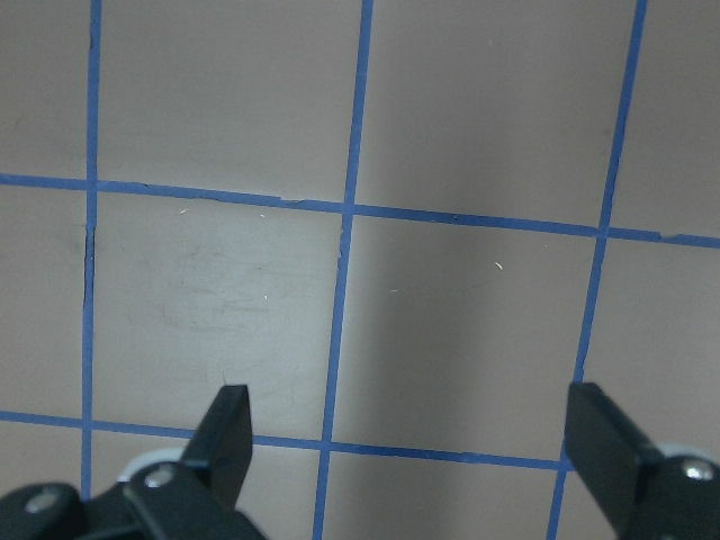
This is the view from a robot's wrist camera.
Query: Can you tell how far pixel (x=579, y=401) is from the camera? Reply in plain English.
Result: Around 0.134 m.
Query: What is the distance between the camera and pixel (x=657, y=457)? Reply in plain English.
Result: 0.108 m or so.
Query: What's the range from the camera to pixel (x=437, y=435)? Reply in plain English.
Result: Around 0.519 m.
